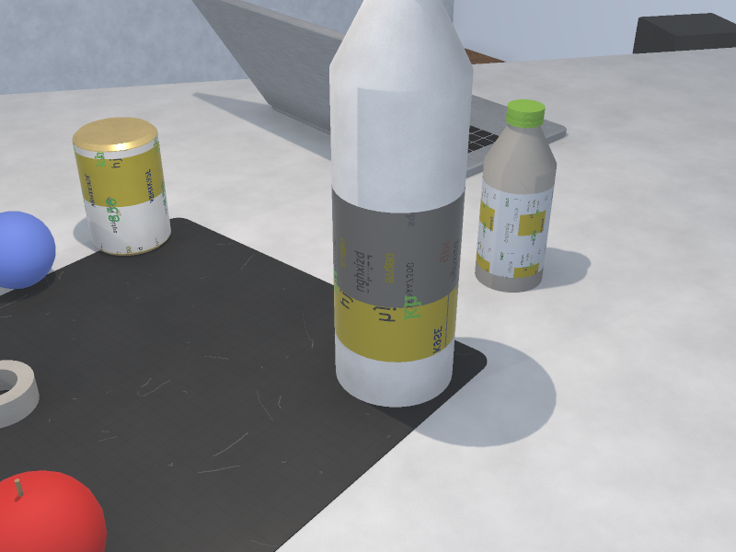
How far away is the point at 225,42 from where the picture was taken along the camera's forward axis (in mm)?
1018

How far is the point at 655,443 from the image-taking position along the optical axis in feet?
1.873

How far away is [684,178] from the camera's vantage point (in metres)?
0.931

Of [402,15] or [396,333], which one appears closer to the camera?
[402,15]

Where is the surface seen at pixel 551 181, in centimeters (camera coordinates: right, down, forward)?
(15.0, -7.7, 68.9)

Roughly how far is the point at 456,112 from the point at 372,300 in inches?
5.35

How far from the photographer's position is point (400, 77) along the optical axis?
1.570 ft

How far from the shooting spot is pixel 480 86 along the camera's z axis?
118.9 cm

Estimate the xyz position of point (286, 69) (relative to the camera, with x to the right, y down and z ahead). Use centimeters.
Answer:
(-9.2, -23.3, 95.1)

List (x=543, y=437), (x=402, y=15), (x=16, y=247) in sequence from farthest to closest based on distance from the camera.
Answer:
1. (x=16, y=247)
2. (x=543, y=437)
3. (x=402, y=15)

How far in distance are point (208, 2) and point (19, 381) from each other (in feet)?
1.705

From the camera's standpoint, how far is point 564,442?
57.1 centimetres

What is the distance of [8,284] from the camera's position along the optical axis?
0.707 meters

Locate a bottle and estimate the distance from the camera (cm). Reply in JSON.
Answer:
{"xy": [516, 202], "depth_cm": 68.7}

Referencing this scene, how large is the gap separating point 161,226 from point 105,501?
32.3 centimetres

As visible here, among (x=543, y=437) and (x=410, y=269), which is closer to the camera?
(x=410, y=269)

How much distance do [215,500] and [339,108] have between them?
0.831ft

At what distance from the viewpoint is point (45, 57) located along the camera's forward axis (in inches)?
117.29
